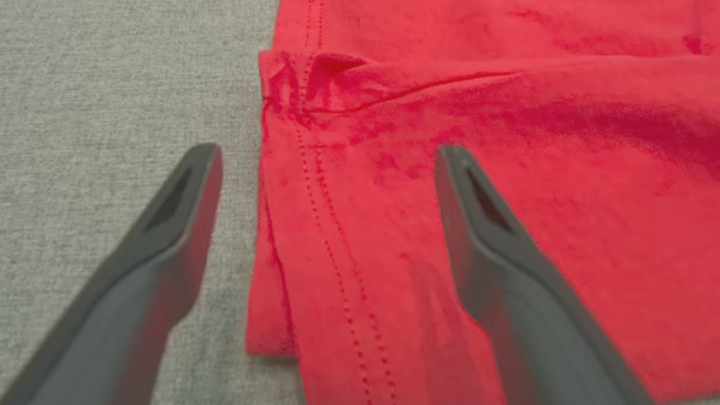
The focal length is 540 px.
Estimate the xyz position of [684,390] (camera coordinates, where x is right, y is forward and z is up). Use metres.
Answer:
(0.073, 0.131, -0.042)

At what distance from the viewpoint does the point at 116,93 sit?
0.550ft

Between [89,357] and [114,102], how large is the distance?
122mm

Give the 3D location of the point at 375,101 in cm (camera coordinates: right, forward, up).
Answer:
(0.5, 16.1, 3.1)

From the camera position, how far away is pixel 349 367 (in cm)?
12.2

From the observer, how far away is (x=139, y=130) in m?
0.160

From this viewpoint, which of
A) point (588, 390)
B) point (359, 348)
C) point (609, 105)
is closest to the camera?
point (588, 390)

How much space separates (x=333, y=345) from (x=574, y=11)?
133 millimetres

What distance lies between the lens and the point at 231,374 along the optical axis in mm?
125

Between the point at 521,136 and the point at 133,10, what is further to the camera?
the point at 133,10

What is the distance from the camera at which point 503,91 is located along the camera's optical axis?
0.509 feet

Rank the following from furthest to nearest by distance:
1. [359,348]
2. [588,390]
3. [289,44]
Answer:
[289,44] → [359,348] → [588,390]

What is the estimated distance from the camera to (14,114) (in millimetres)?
160

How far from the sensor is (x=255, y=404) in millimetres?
122

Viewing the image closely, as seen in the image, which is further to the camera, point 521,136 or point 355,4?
point 355,4

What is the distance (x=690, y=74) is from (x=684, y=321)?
0.228ft

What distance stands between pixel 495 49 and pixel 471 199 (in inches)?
3.90

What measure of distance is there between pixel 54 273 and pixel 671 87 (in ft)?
0.564

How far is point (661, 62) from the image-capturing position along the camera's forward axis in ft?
0.521

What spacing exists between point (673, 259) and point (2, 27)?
9.13 inches

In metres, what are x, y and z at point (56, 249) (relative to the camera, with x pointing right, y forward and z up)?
(-0.080, 0.136, -0.013)

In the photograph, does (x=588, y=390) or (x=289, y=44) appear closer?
(x=588, y=390)

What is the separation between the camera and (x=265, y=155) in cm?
15.2
